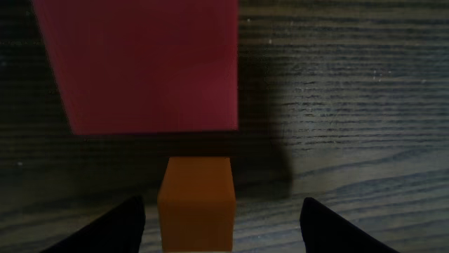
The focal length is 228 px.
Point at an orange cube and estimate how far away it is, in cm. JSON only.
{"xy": [196, 211], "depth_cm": 7.2}
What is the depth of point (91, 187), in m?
0.100
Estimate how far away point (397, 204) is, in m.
0.112
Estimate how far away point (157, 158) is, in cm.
9.6
